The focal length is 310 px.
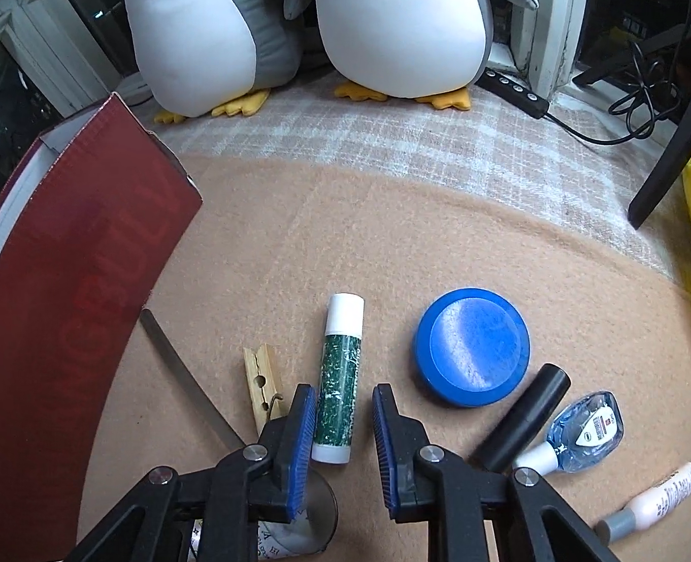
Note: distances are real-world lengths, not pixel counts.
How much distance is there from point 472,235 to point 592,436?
0.112 metres

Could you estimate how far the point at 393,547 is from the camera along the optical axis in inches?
3.77

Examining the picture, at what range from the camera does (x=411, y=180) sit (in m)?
0.172

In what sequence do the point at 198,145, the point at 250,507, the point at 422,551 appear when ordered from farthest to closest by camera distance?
the point at 198,145 > the point at 422,551 > the point at 250,507

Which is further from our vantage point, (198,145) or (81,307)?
(198,145)

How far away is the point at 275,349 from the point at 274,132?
16.7 cm

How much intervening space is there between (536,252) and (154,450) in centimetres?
23.1

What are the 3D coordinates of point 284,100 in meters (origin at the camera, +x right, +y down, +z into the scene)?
(-0.053, -0.159, 0.239)

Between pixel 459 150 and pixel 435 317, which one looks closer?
pixel 435 317

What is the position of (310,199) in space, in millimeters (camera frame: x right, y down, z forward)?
(-20, -48, 178)

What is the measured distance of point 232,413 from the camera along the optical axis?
0.133 meters

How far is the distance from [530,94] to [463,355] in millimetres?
219

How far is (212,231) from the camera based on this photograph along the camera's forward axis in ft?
0.600

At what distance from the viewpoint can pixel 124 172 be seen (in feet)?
0.427

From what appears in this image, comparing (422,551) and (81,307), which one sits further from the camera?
(81,307)

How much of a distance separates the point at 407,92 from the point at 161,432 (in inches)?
10.48

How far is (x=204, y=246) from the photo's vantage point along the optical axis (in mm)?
179

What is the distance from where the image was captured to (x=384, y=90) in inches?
7.77

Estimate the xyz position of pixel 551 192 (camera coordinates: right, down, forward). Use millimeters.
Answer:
(125, -57, 157)

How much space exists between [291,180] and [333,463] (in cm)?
15.9

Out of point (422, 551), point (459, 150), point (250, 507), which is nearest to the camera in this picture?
point (250, 507)

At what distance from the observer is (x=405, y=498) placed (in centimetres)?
6.1

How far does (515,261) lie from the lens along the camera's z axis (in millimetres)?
141
